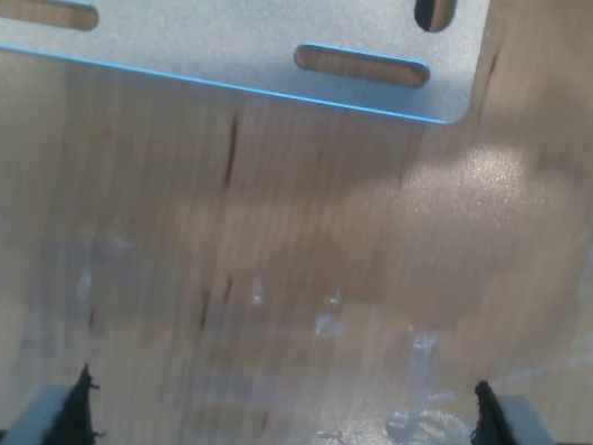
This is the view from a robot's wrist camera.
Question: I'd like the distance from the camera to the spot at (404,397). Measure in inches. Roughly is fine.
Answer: 7 in.

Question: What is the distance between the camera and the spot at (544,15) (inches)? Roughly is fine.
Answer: 6 in.

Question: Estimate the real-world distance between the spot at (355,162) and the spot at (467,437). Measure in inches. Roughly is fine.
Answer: 3 in.

